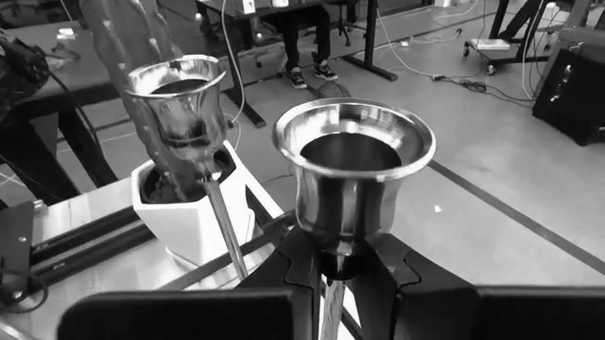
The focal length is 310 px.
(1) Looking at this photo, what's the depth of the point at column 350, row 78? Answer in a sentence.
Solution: The point at column 350, row 78 appears at a camera distance of 3.18 meters.
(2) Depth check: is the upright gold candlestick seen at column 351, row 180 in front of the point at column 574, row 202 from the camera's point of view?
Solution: Yes.
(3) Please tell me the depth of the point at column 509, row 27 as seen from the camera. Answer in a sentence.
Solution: The range from the camera to the point at column 509, row 27 is 3.38 meters.
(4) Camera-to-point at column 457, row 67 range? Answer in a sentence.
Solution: The point at column 457, row 67 appears at a camera distance of 3.33 meters.
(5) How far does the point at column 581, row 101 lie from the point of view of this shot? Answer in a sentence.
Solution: The distance between the lens and the point at column 581, row 101 is 2.18 meters.
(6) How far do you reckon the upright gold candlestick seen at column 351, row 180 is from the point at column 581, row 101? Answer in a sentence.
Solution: A string stretched from the upright gold candlestick seen at column 351, row 180 to the point at column 581, row 101 would measure 2.92 meters.
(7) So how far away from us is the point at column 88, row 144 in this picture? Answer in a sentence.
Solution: Judging by eye, the point at column 88, row 144 is 1.04 meters from the camera.
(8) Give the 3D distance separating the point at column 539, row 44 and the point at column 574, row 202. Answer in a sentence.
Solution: Between the point at column 539, row 44 and the point at column 574, row 202, the distance is 2.45 meters.
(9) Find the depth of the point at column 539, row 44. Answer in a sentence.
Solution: From the lens, the point at column 539, row 44 is about 3.34 meters away.
